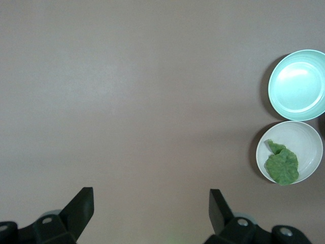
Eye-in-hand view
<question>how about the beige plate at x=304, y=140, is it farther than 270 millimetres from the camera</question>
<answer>yes</answer>
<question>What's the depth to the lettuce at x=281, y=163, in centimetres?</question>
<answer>Along the camera's viewing axis, the lettuce at x=281, y=163 is 58.9 centimetres out.</answer>
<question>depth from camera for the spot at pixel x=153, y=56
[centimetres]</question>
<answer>The spot at pixel x=153, y=56 lies at roughly 56.4 centimetres from the camera.</answer>
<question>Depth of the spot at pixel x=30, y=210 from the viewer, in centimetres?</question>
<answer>The camera sees the spot at pixel x=30, y=210 at a depth of 65.0 centimetres.</answer>
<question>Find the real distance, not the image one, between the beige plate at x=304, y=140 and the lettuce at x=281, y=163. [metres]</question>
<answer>Measured point to point, the beige plate at x=304, y=140 and the lettuce at x=281, y=163 are 0.103 metres apart.</answer>
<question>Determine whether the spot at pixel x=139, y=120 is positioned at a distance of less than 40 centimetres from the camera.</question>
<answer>no</answer>
